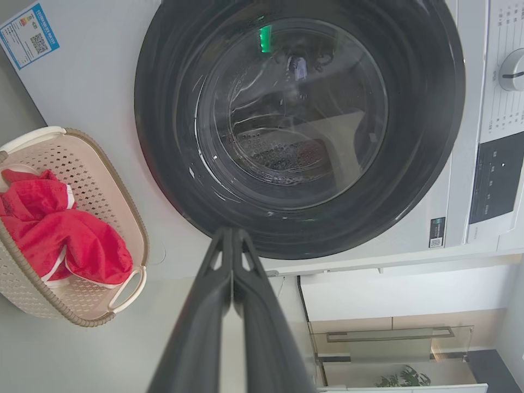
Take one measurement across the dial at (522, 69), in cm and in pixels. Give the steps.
Physical span ≈ 5.0 cm
Edge pixels: (522, 48), (522, 90)
Span in pixels = 90 - 48 = 42 px
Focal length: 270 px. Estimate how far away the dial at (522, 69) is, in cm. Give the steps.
Distance = focal length × physical span / span in pixels = 270 × 5.0 / 42 = 32.1 cm
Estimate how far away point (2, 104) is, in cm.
43.5
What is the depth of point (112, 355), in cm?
60.4
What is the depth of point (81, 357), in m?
0.522
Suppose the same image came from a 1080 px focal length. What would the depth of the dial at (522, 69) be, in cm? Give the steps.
Distance = focal length × physical span / span in pixels = 1080 × 5.0 / 42 = 128.6 cm
